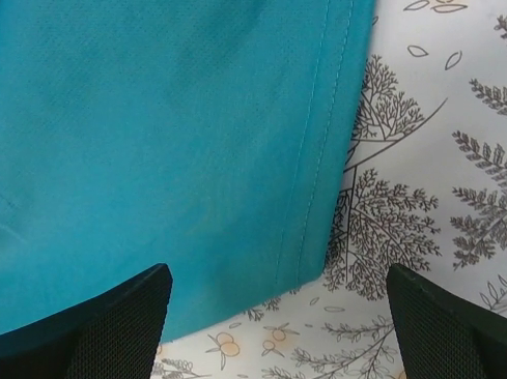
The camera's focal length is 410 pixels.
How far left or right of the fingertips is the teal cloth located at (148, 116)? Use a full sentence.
With respect to the gripper tips, the lateral displacement of the teal cloth located at (148, 116) is 5 cm to the left.
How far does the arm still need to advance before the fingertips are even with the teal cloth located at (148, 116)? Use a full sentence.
The teal cloth located at (148, 116) lies ahead of the gripper tips, along the gripper axis, by 6 cm.
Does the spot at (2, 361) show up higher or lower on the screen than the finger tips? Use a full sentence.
In the image, the spot at (2, 361) appears lower than the finger tips.
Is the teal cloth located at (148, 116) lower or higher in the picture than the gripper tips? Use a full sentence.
In the picture, the teal cloth located at (148, 116) appears higher than the gripper tips.
